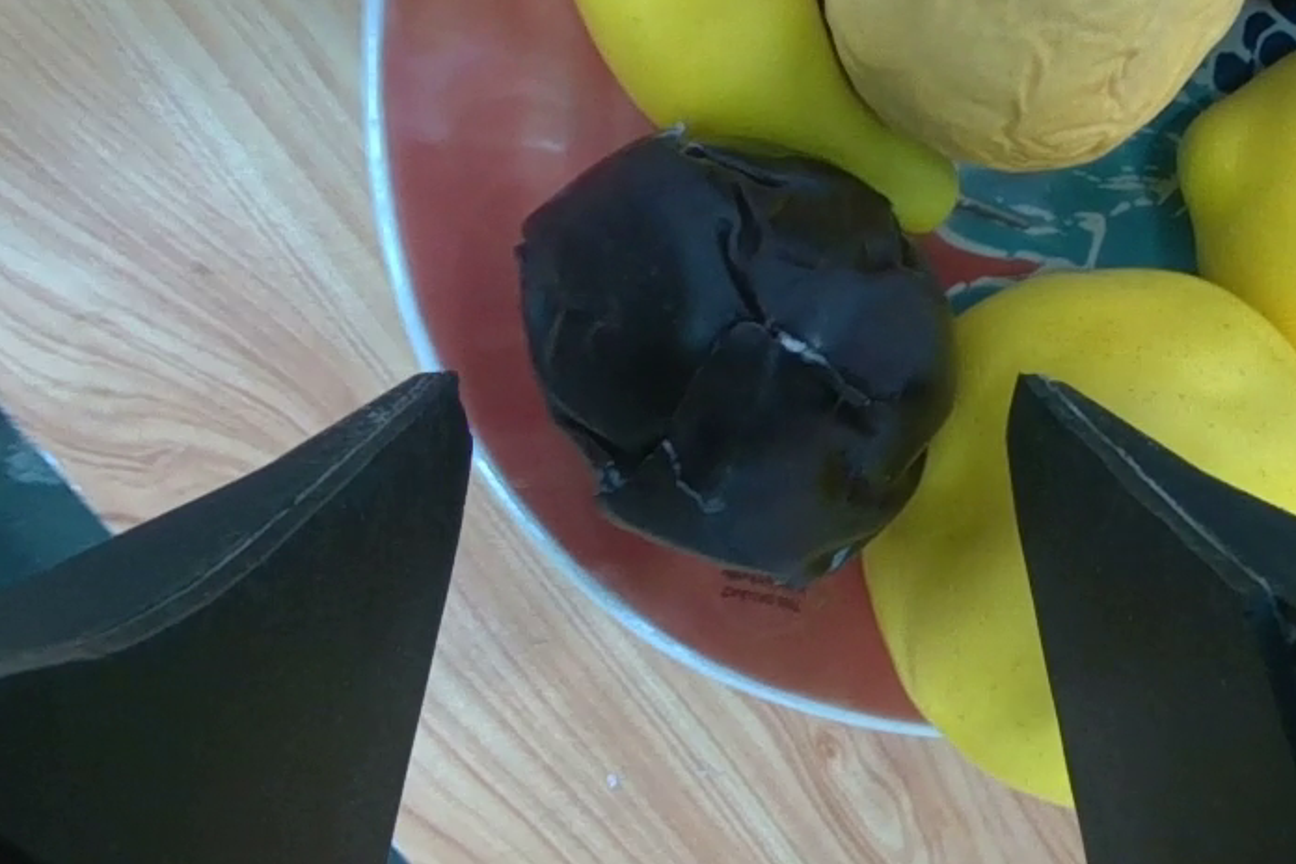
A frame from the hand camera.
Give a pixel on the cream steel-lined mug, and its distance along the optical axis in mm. I can't see the cream steel-lined mug here.
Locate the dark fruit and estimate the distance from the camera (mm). (736, 343), 141 mm
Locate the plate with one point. (475, 105)
